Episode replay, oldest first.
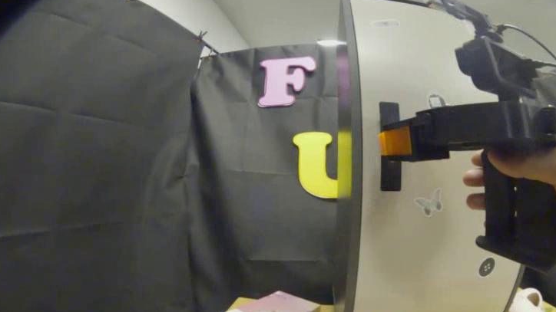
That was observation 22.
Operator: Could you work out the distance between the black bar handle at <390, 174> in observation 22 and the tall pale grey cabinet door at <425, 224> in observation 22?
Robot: 116 mm
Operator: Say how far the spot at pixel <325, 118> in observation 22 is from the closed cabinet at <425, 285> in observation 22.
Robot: 888 mm
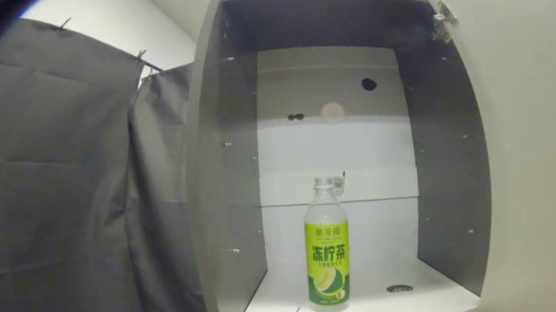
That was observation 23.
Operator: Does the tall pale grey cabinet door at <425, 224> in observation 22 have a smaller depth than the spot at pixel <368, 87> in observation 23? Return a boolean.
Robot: true
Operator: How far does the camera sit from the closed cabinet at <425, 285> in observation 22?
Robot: 317 mm
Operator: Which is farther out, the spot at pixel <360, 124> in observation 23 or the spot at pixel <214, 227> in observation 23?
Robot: the spot at pixel <360, 124> in observation 23
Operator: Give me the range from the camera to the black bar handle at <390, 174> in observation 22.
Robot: 349 mm
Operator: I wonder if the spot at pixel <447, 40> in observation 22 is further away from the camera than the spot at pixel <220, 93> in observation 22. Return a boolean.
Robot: false
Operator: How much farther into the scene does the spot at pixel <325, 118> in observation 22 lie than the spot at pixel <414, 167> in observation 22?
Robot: 728 mm
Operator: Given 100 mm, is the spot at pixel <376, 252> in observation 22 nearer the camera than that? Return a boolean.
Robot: false
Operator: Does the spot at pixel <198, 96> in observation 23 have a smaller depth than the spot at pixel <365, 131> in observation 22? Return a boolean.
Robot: true
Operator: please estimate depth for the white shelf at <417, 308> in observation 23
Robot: 246 mm
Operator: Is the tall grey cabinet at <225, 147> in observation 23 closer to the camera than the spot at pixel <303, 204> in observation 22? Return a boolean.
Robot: true
